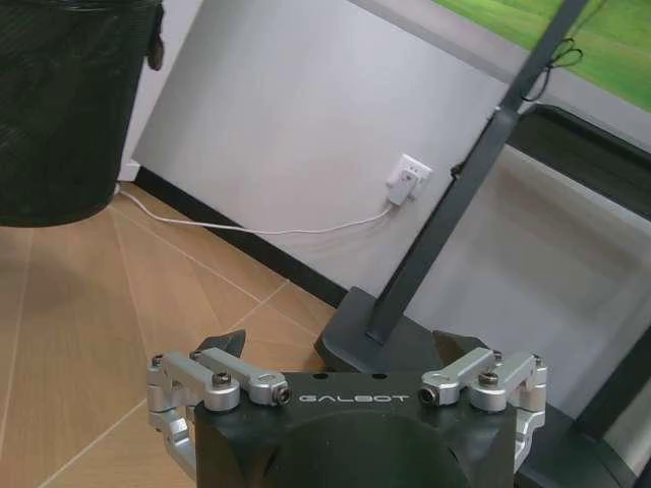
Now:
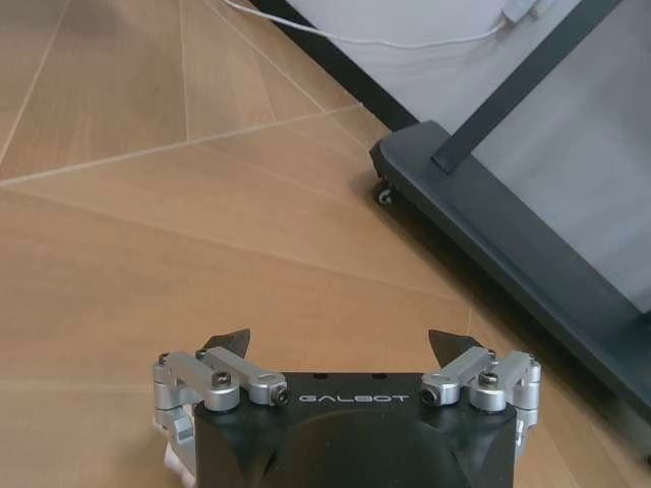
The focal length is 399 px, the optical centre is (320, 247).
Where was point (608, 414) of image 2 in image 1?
out of view
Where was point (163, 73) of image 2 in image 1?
[119, 318]
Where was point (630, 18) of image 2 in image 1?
[477, 195]
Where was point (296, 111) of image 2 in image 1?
[237, 312]
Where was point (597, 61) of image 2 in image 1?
[466, 224]
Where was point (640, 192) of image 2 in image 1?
[531, 316]
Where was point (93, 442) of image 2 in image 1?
out of view
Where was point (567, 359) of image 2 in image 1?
out of view
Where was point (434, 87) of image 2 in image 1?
[348, 258]
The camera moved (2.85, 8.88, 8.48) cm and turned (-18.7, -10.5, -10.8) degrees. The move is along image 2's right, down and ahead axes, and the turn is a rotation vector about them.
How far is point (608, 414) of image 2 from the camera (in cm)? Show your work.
In image 1: out of view, so can't triangulate
Depth by eye ≈ 62.2 cm
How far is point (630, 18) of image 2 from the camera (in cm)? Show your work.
In image 1: (477, 195)
Lens distortion: small
Corrected for the turn = (477, 195) rotated by (18.7, 10.5, 10.8) degrees = (613, 85)
Disparity in y = 85 − 18 = 67 px
Pixels from centre = 85 − 247 = -162 px
Depth = (focal length × move down − pixels from centre × move ahead) ÷ disparity = (399 × 8.88 − (-162) × 8.48) ÷ 67 = (3543.12 − (-1373.76)) ÷ 67 = 4916.88 ÷ 67 = 73.4 cm
